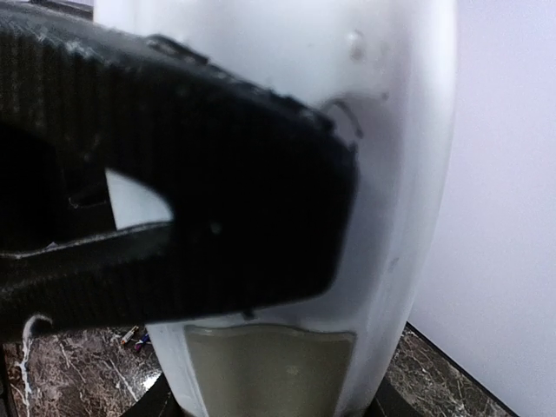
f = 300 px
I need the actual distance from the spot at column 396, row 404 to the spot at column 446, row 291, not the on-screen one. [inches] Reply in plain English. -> About 22.7 in.
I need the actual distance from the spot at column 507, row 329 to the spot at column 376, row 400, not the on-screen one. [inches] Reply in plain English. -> About 23.5 in.
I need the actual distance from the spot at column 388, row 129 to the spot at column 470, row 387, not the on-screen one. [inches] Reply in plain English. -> About 26.8 in.
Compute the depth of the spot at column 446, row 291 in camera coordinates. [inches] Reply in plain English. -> The depth is 20.5 in.
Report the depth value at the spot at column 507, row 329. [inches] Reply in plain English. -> About 16.6 in from the camera.
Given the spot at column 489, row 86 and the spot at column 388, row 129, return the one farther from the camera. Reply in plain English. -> Looks like the spot at column 489, row 86.
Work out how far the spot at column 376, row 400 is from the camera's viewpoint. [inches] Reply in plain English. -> Looks like 2.5 in.
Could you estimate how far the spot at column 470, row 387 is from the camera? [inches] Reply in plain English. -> Approximately 17.4 in.
